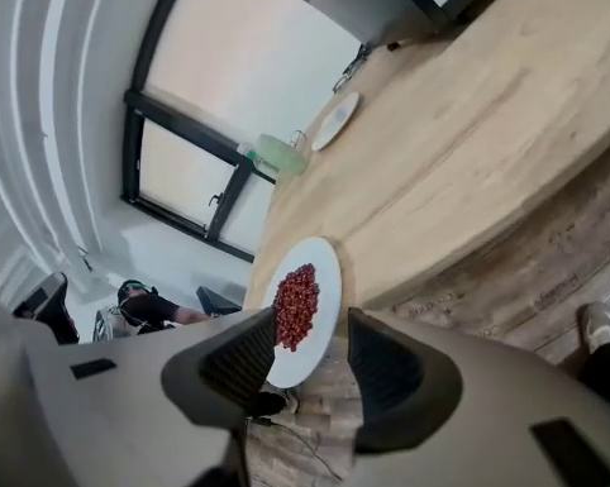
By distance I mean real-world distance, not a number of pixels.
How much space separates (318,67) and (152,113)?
96.5 centimetres

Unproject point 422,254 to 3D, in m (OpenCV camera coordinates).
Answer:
(0.071, 0.009, 0.107)

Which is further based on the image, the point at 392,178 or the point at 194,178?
the point at 194,178

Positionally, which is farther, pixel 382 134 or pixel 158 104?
pixel 158 104

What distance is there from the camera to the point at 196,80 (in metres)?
0.721

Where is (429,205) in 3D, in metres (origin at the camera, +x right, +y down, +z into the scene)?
(0.084, -0.023, 0.112)

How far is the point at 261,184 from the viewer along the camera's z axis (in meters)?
1.177

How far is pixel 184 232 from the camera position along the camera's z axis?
4.978ft

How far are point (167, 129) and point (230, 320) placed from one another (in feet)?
4.229

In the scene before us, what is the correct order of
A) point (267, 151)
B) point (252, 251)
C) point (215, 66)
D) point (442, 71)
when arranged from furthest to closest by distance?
point (252, 251) > point (215, 66) > point (267, 151) > point (442, 71)

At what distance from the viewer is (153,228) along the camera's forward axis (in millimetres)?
1375

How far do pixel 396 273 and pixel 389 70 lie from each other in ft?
1.203

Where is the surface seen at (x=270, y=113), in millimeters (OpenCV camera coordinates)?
(-193, -689, 867)

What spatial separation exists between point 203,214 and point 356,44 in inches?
59.97

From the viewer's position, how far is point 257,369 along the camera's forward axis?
3.67 inches

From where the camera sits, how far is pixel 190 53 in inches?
23.97

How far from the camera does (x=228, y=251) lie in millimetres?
1673

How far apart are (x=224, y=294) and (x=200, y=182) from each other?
106.3cm

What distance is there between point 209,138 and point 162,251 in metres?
1.007

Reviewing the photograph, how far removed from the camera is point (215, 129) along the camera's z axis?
3.097ft

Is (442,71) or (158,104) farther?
(158,104)

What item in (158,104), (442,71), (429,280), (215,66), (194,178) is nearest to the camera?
(429,280)

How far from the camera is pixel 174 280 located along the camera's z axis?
164.8 centimetres
